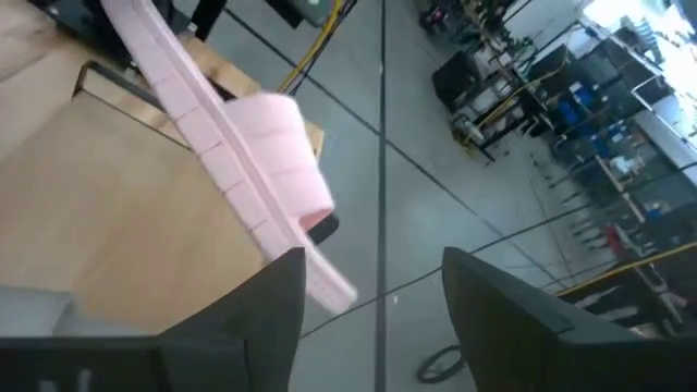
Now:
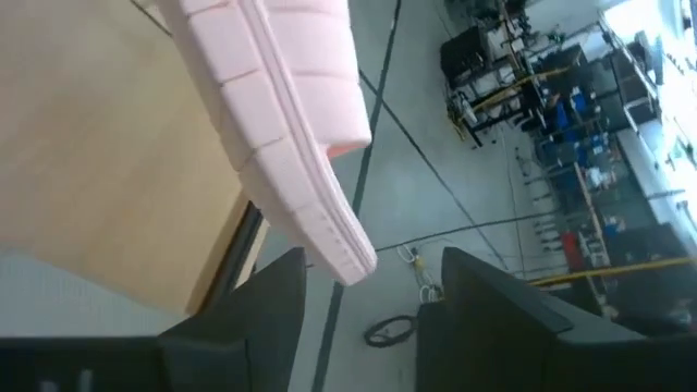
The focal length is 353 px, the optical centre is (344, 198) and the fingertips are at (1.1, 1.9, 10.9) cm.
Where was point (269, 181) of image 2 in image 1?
[262, 249]
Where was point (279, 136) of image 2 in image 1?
[264, 219]
